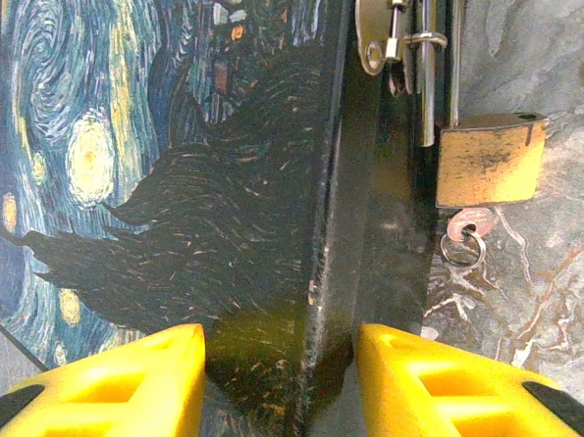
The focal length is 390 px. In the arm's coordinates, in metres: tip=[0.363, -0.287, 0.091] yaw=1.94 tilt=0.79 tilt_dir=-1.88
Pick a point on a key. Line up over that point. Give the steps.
Key: at (471, 224)
Where the gripper would land: (280, 347)
Offset right in the picture ≈ 0.027 m
Offset up in the picture ≈ 0.028 m
Picture right, in the arm's axes = (cos(yaw), sin(yaw)) = (cos(1.94), sin(1.94)) = (-0.361, 0.933)
Picture up, in the arm's axes = (-sin(yaw), cos(yaw)) = (-0.933, -0.361)
Move = offset right × picture right + offset up × picture up = 0.027 × (-0.361, 0.933) + 0.028 × (-0.933, -0.361) = (-0.036, 0.015) m
New position = tip + move = (0.363, -0.287) + (-0.036, 0.015) = (0.327, -0.272) m
Distance to move = √((-0.036)² + 0.015²) = 0.039 m
Lined up before the move (within 0.02 m)? 0.039 ≥ 0.02, so no
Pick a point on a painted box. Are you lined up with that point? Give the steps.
Painted box: at (152, 163)
Where the gripper would land: (280, 347)
Offset right in the picture ≈ -0.034 m
Offset up in the picture ≈ 0.046 m
Picture right, in the arm's axes = (cos(yaw), sin(yaw)) = (cos(1.94), sin(1.94)) = (-0.361, 0.933)
Picture up, in the arm's axes = (-sin(yaw), cos(yaw)) = (-0.933, -0.361)
Move = offset right × picture right + offset up × picture up = -0.034 × (-0.361, 0.933) + 0.046 × (-0.933, -0.361) = (-0.031, -0.048) m
New position = tip + move = (0.363, -0.287) + (-0.031, -0.048) = (0.332, -0.335) m
Distance to move = √((-0.031)² + (-0.048)²) = 0.057 m
Lined up (within 0.02 m)? 0.057 ≥ 0.02, so no
